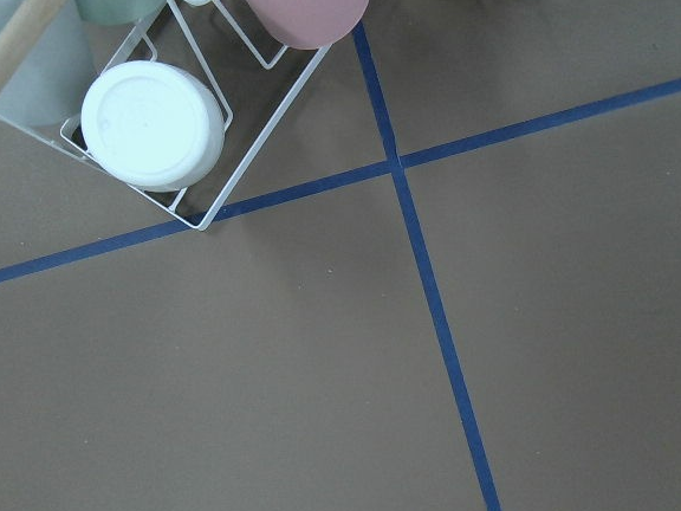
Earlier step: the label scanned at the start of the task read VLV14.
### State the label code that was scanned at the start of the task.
VLV14

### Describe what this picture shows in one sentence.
A white wire rack with a round white object and parts of pink, green and pale items in or around it stands at the upper left of a grey-brown surface marked with crossing blue lines.

### How far away does the spot at [617, 239] sit from the point where this was shot? A rough figure will do. Reply in plain English.
The distance between the lens and the spot at [617, 239] is 40 cm.

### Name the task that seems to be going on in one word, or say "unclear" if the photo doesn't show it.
Unclear

### Find the depth of the spot at [1, 317]. A rough figure will do. Reply in plain English.
Along the camera's viewing axis, the spot at [1, 317] is 42 cm out.

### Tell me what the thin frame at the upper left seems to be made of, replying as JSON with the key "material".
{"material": "metal wire"}

